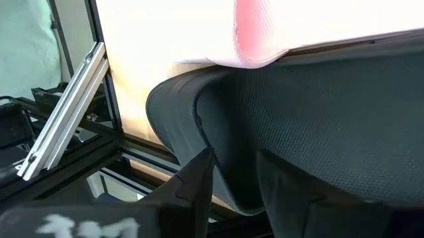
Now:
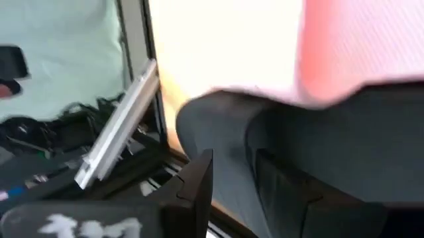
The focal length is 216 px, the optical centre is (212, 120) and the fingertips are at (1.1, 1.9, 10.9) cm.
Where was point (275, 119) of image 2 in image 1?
[225, 91]
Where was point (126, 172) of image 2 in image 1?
[76, 161]
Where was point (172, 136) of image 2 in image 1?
[127, 120]
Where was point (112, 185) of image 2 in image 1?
[60, 175]
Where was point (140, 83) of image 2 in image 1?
[86, 67]
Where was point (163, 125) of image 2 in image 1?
[116, 110]
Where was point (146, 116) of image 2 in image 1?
[94, 103]
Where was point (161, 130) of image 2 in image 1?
[113, 116]
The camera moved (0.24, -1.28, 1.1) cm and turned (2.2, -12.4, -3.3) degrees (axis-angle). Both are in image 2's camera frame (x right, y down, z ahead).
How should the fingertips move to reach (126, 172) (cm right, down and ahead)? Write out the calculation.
Match in image 1: (76, 161)
Lens distortion: small
With the camera's turn undone = (76, 161) rotated by (-2.2, 12.4, 3.3) degrees = (132, 159)
Parallax in y = 159 - 172 = -13 px
Pixels from centre = 159 - 120 = 39 px
Depth = (focal length · move down - pixels from centre · move ahead) / parallax = (216 · (-1.28) - 39 · 1.1) / (-13) = (-276.48 - 42.9) / (-13) = -319.38 / (-13) = 24.6 cm
Right of the camera ≈ -9.9 cm
Down from the camera ≈ 6.0 cm
From the fingertips = (right, down, depth) - fingertips = (-9.9, 6.0, 24.6) - (1.1, 1.9, 10.9) = (-11.0, 4.1, 13.7) cm
Would closing now pinch that exact spot? no
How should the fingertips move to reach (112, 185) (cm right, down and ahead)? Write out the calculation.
Match in image 1: (60, 175)
Lens distortion: small
With the camera's turn undone = (60, 175) rotated by (-2.2, 12.4, 3.3) degrees = (118, 170)
Parallax in y = 170 - 185 = -15 px
Pixels from centre = 170 - 120 = 50 px
Depth = (focal length · move down - pixels from centre · move ahead) / parallax = (216 · (-1.28) - 50 · 1.1) / (-15) = (-276.48 - 55) / (-15) = -331.48 / (-15) = 22.1 cm
Right of the camera ≈ -10.4 cm
Down from the camera ≈ 6.7 cm
From the fingertips = (right, down, depth) - fingertips = (-10.4, 6.7, 22.1) - (1.1, 1.9, 10.9) = (-11.5, 4.8, 11.2) cm
Would closing now pinch that exact spot? no
